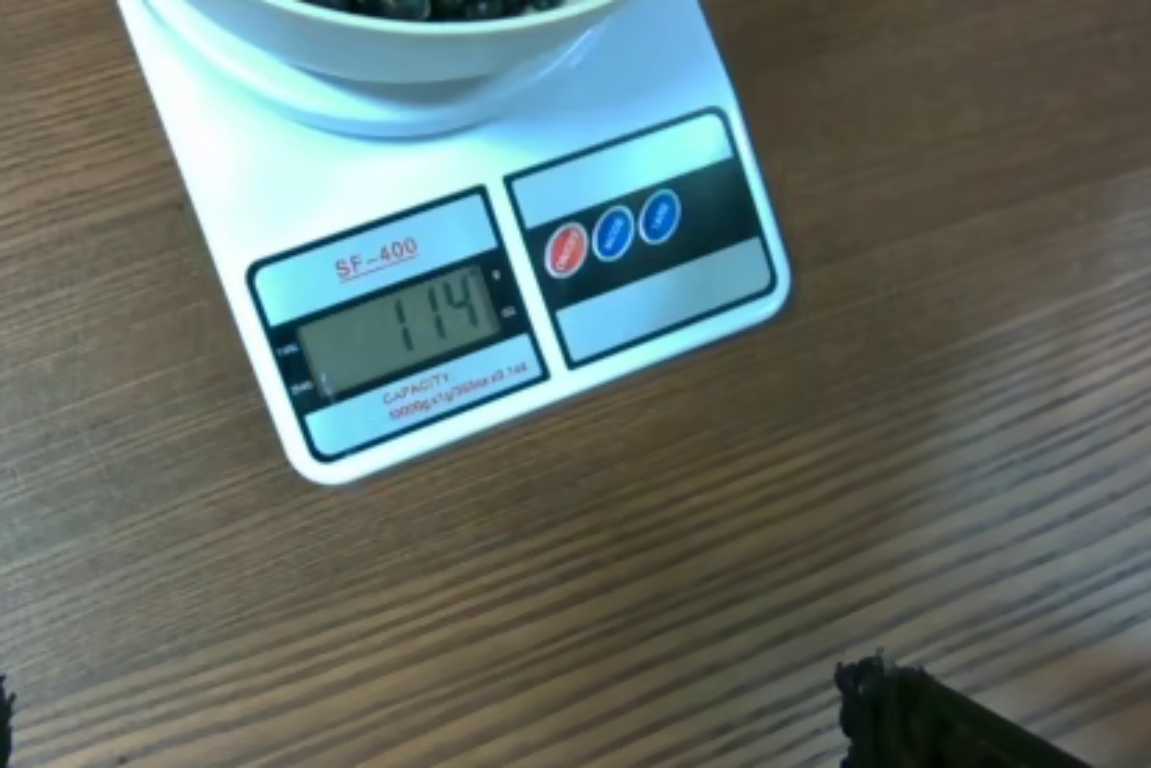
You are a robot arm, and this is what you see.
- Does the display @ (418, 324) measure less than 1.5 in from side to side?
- yes
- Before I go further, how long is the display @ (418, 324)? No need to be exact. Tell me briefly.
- About 2 in, I think.
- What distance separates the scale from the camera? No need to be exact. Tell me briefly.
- The camera is 10 in from the scale.
